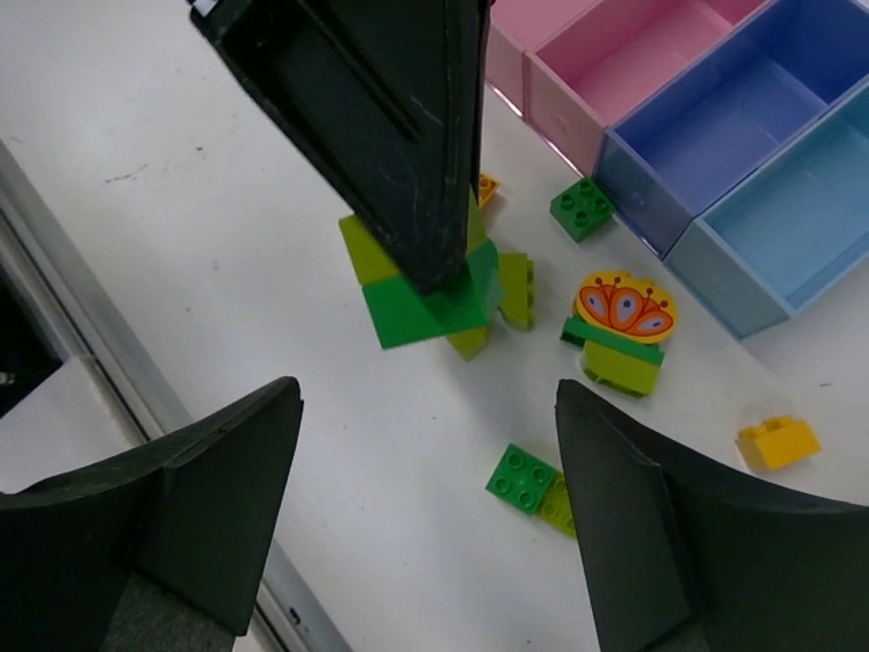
With x increasing rightward, is the step dx from the image centre to the light blue bin at <765, 251> positive?

Yes

After a horizontal mirror of the image, is the orange-yellow brick at <780, 442> found to the right or left of the small green brick at <520, 481>?

Left

Tapping the pink bin at <622, 48> on its right edge sends it which way, away from the centre or toward the centre of the image?

Toward the centre

